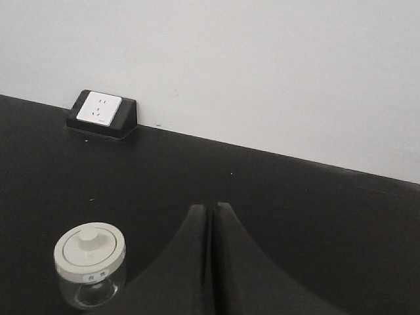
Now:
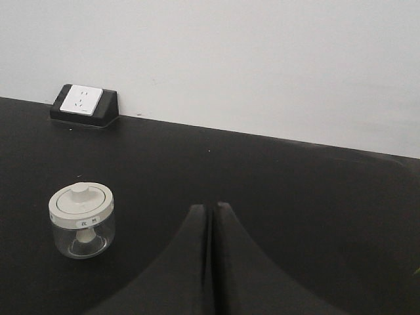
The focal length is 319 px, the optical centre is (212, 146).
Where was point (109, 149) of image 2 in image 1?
[125, 166]
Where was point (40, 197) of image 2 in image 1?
[49, 224]
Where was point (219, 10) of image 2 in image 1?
[251, 21]
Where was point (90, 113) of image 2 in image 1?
[108, 124]
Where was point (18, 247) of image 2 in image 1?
[22, 288]
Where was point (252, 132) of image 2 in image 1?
[279, 151]
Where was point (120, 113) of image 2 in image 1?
[139, 123]
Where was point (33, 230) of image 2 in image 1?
[40, 266]
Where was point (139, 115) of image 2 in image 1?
[158, 126]
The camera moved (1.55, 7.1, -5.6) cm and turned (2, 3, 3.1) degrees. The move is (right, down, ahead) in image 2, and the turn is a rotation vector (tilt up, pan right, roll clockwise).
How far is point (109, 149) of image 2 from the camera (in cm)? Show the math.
Match in image 1: (125, 166)
Lens distortion: small
Corrected for the turn = (125, 166) rotated by (-2, -3, -3.1) degrees = (108, 183)
Shift in y = 183 - 149 = 34 px
Pixels from centre = 183 - 146 = 37 px
Depth = (focal length * move down - pixels from centre * move ahead) / shift = (319 * 7.1 - 37 * (-5.6)) / 34 = (2264.9 - (-207.2)) / 34 = 2472.1 / 34 = 72.7 cm
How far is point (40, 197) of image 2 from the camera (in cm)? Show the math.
Match in image 1: (49, 224)
Lens distortion: small
Corrected for the turn = (49, 224) rotated by (-2, -3, -3.1) degrees = (31, 248)
Shift in y = 248 - 197 = 51 px
Pixels from centre = 248 - 146 = 102 px
Depth = (focal length * move down - pixels from centre * move ahead) / shift = (319 * 7.1 - 102 * (-5.6)) / 51 = (2264.9 - (-571.2)) / 51 = 2836.1 / 51 = 55.6 cm
